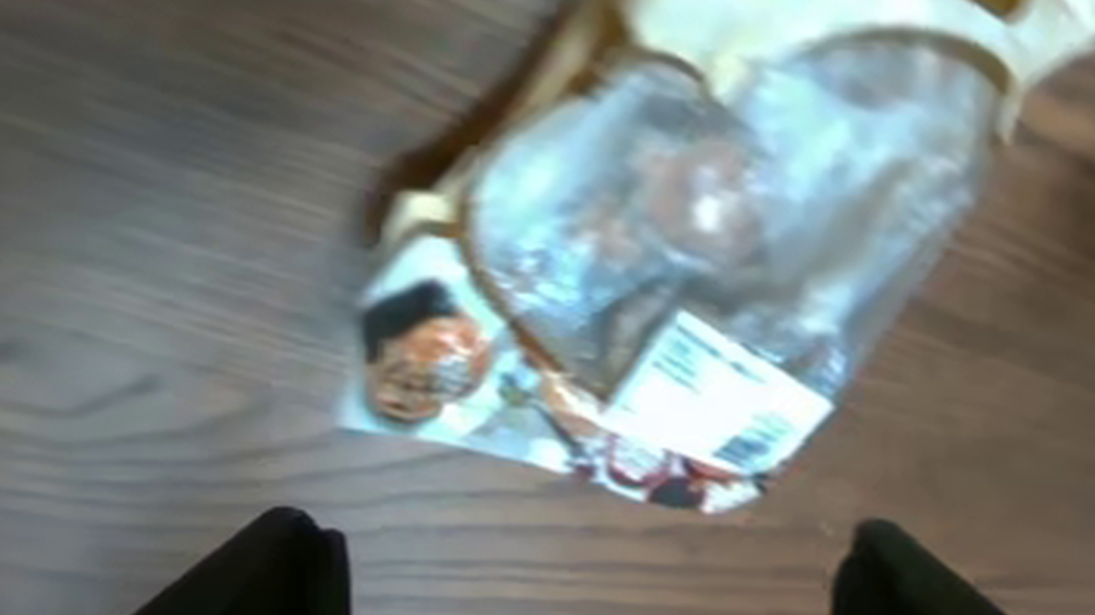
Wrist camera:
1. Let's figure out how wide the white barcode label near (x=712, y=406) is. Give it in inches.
Just about 1.9 in.
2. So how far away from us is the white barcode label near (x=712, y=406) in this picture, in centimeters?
Looks like 26.8 cm.
